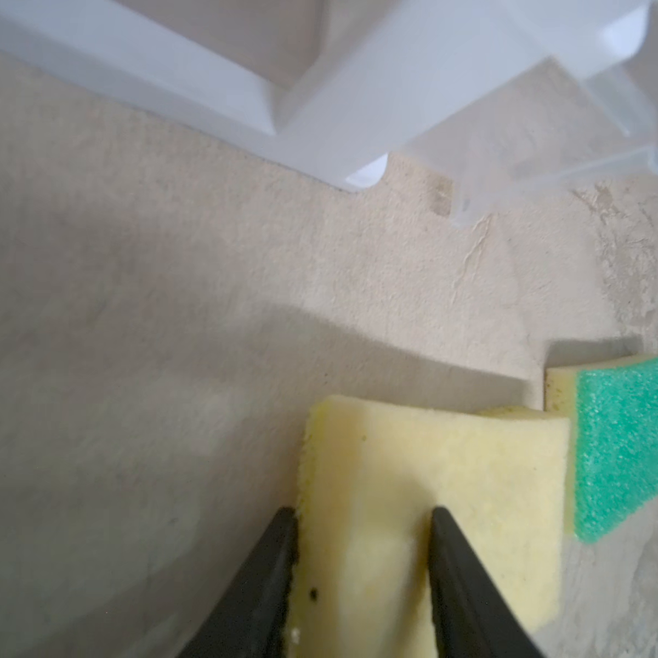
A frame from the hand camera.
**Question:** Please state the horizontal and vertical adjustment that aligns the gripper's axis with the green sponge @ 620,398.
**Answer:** right: 123 millimeters, down: 25 millimeters

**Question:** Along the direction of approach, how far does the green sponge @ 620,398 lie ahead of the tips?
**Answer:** about 81 millimeters

